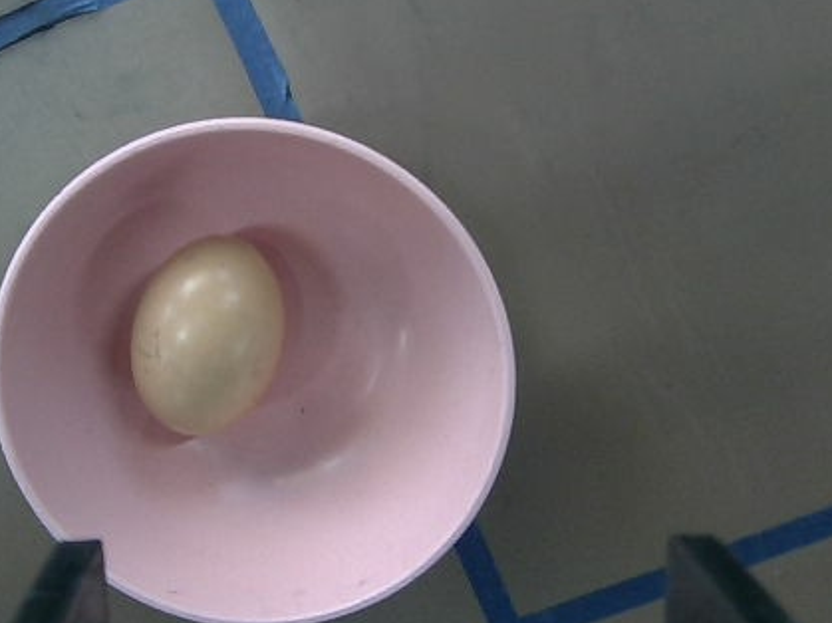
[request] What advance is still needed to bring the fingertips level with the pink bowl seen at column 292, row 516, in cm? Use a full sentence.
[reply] Along the tool axis, the pink bowl seen at column 292, row 516 sits beyond the tool tip by 10.5 centimetres.
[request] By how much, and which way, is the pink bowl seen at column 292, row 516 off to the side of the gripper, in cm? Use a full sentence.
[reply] The horizontal offset in the image from the tool tip to the pink bowl seen at column 292, row 516 is 1.7 centimetres left.
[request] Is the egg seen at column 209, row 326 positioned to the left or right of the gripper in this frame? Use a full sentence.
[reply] Relative to my fingers, the egg seen at column 209, row 326 is on my left.
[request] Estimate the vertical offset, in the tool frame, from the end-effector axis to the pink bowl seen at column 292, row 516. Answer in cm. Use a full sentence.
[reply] The TCP, moving up or down in the tool frame to center on the pink bowl seen at column 292, row 516, needs to go 3.7 centimetres down.
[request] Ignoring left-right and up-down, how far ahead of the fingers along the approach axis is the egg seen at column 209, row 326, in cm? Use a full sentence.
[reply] Along the tool axis, the egg seen at column 209, row 326 sits beyond the tool tip by 9.6 centimetres.
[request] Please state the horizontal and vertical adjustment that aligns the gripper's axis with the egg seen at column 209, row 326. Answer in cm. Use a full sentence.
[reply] Aligning the claw with the egg seen at column 209, row 326 in gripper coordinates takes 4.0 centimetres left and 2.1 centimetres up.
